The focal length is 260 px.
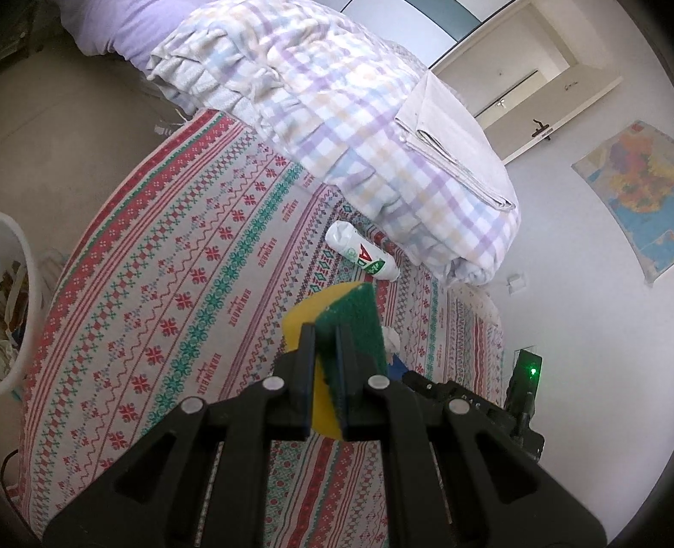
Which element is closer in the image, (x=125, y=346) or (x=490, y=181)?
(x=125, y=346)

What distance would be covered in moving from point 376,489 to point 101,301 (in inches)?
13.61

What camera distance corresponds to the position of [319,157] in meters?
0.305

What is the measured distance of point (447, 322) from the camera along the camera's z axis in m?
0.438

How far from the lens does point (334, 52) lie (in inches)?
12.07

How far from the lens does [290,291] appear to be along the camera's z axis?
0.274 metres

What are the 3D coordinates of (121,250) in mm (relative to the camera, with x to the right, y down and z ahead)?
(-190, -19, 174)

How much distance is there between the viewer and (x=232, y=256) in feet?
0.807

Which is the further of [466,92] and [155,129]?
[466,92]

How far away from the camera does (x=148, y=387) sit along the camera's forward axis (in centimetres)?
15.4

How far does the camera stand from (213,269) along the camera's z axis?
22.9cm

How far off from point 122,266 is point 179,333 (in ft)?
0.261

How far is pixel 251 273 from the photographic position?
25.3 cm

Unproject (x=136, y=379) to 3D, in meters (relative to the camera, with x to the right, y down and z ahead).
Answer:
(-0.156, 0.085, 0.149)

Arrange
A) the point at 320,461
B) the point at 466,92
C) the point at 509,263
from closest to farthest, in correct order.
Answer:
the point at 320,461, the point at 509,263, the point at 466,92

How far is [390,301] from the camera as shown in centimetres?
36.6

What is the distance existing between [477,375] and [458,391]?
31.1 centimetres

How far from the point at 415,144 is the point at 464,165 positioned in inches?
2.91

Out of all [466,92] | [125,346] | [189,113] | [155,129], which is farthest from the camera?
[466,92]

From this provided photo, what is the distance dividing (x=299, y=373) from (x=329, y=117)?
31.0 centimetres

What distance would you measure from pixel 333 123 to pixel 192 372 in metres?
0.315

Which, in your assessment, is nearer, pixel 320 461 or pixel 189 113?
pixel 320 461

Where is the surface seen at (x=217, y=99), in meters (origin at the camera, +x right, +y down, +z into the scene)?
(-0.170, -0.251, 0.287)
